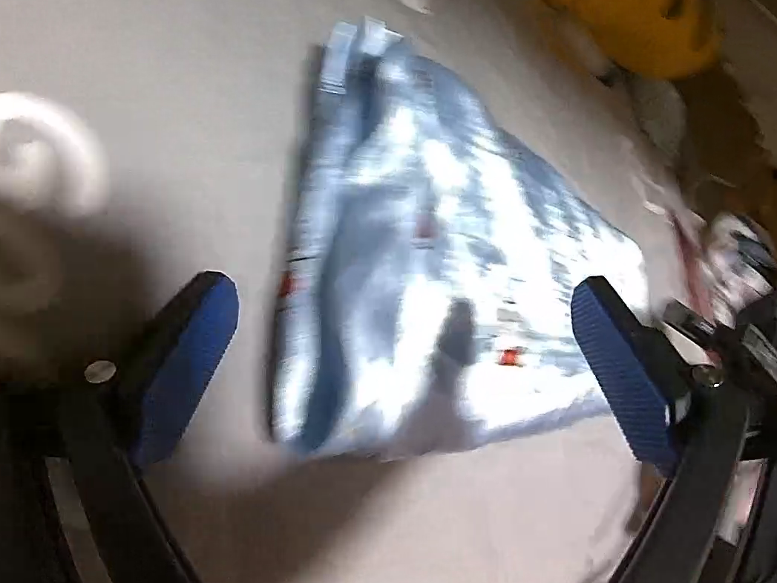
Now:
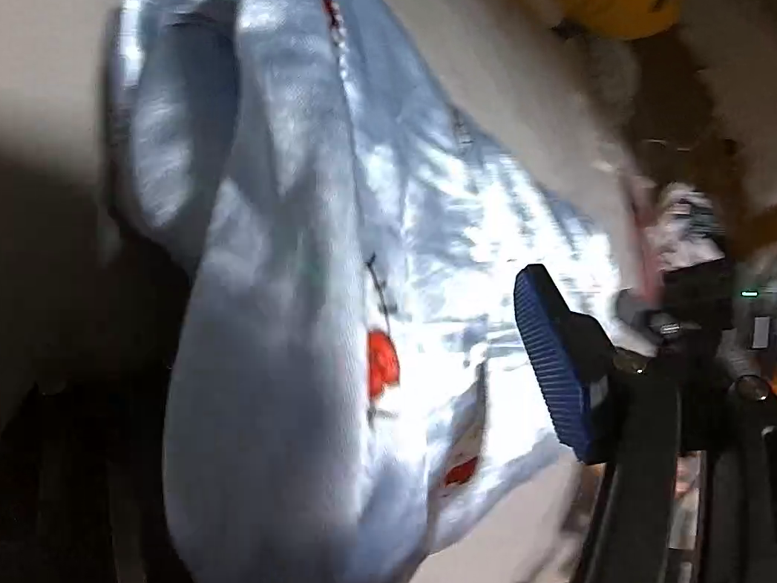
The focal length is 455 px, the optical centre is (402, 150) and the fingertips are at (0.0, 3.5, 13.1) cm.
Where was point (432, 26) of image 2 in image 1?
[487, 93]
